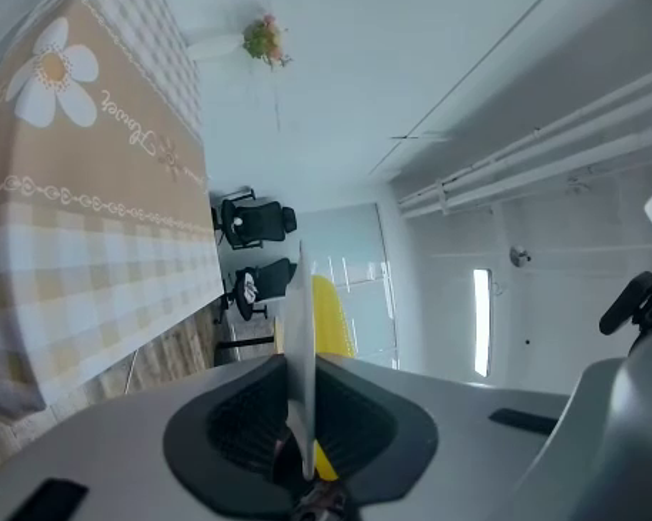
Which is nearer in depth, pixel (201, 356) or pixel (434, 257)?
Pixel (201, 356)

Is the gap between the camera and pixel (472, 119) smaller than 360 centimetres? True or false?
True

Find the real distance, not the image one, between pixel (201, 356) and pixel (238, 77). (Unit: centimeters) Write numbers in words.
Two hundred fourteen centimetres

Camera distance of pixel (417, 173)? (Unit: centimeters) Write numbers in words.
Two hundred eighty-seven centimetres

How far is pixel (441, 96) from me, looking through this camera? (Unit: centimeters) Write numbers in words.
One hundred thirteen centimetres

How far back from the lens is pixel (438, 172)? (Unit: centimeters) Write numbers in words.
Two hundred eighty-four centimetres

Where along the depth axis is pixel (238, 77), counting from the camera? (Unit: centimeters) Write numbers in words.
Seventy-one centimetres

